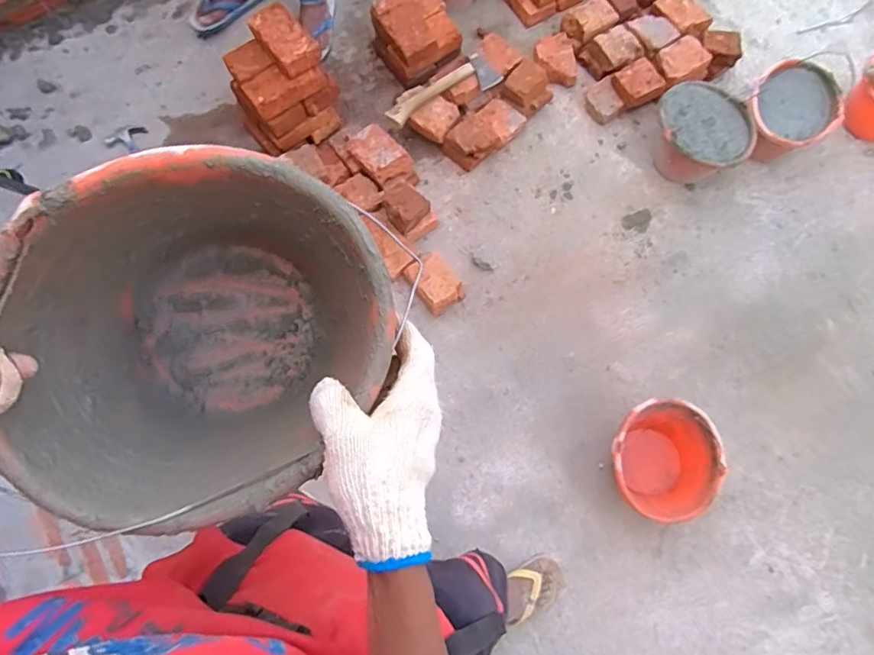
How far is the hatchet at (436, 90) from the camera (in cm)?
145.4
